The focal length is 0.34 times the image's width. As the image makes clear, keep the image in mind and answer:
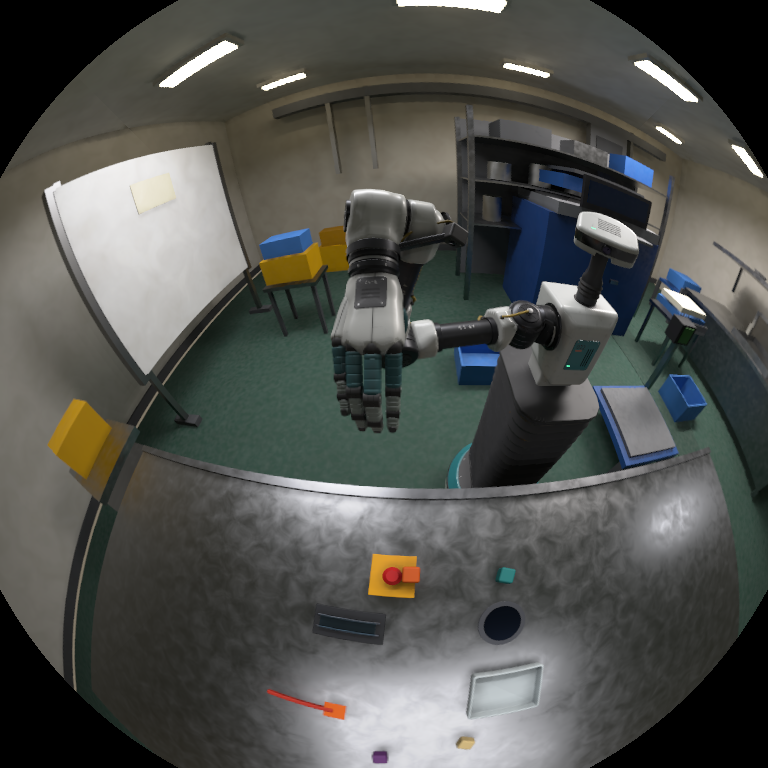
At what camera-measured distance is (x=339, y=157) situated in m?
3.041

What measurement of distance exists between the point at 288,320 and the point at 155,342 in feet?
5.586

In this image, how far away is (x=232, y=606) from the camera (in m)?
0.464

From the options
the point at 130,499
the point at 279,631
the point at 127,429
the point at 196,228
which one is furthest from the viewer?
the point at 196,228

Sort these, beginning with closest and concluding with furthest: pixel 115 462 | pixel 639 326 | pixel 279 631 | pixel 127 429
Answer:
pixel 279 631 < pixel 115 462 < pixel 127 429 < pixel 639 326

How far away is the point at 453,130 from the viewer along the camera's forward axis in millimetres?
2701

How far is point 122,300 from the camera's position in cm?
122.2

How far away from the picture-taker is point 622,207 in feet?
4.188

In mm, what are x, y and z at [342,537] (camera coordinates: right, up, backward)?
(-113, -416, -623)

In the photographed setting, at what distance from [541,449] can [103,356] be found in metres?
3.741

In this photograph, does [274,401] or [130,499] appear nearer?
[130,499]

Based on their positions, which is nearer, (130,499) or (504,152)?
(130,499)

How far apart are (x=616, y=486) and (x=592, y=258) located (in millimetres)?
710

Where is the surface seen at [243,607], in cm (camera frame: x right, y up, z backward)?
(-39.2, -62.3, -46.7)

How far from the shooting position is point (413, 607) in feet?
1.564

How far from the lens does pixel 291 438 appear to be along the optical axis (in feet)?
6.213

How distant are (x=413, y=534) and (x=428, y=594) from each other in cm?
17.2

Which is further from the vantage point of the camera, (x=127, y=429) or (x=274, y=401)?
(x=274, y=401)

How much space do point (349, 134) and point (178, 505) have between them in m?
5.057

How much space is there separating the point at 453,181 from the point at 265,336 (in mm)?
3888

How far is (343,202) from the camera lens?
3865 millimetres

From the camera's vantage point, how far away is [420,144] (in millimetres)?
2974

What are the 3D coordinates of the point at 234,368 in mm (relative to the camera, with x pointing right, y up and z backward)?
(-1643, 170, -2562)
